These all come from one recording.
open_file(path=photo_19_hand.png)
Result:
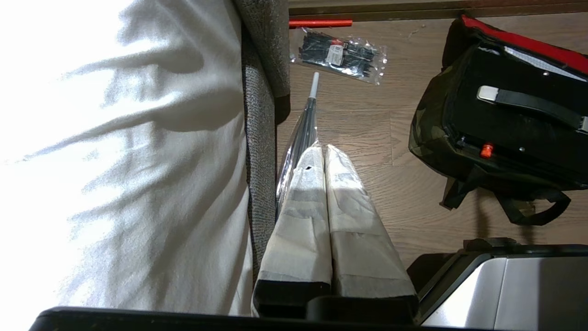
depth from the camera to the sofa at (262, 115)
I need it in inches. 17.8 inches
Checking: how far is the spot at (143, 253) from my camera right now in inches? 6.3 inches
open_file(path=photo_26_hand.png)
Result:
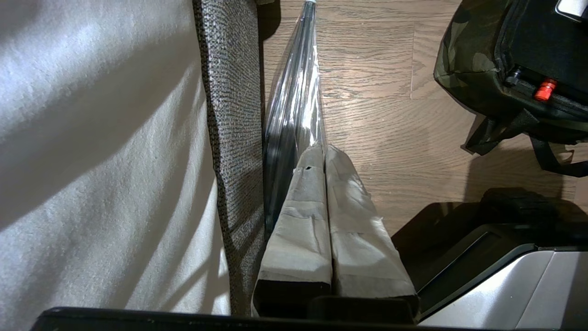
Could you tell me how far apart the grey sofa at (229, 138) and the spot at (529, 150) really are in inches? 22.8 inches
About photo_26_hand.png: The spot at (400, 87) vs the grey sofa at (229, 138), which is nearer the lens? The grey sofa at (229, 138)
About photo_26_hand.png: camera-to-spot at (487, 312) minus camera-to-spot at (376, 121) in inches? -9.0 inches
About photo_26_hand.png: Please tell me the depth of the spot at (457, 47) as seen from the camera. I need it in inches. 18.6 inches
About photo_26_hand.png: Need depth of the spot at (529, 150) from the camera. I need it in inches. 21.8 inches
